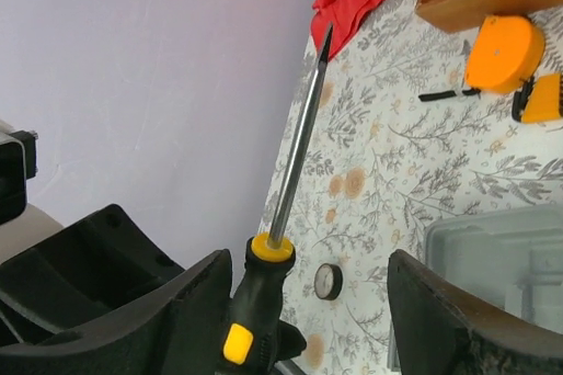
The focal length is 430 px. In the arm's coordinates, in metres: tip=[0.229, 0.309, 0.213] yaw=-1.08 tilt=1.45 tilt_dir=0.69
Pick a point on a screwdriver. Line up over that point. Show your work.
Screwdriver: at (256, 304)
Going straight down, the gripper lands at: (308, 261)
Offset right in the picture ~ -0.017 m
Offset up in the picture ~ -0.013 m
Picture right, in the arm's axes = (cos(yaw), sin(yaw)) = (cos(-1.08), sin(-1.08)) = (0.471, -0.882)
Picture up, in the arm's axes = (-sin(yaw), cos(yaw)) = (0.882, 0.471)
Move = offset right * picture right + offset up * picture up = -0.017 * (0.471, -0.882) + (-0.013) * (0.882, 0.471) = (-0.019, 0.009) m
Goal = tip + move = (0.229, 0.309) + (-0.019, 0.009) = (0.210, 0.318) m
Length of the move = sqrt((-0.019)**2 + 0.009**2) = 0.021 m
Lined up to begin with (within 0.02 m)? 0.021 >= 0.02, so no
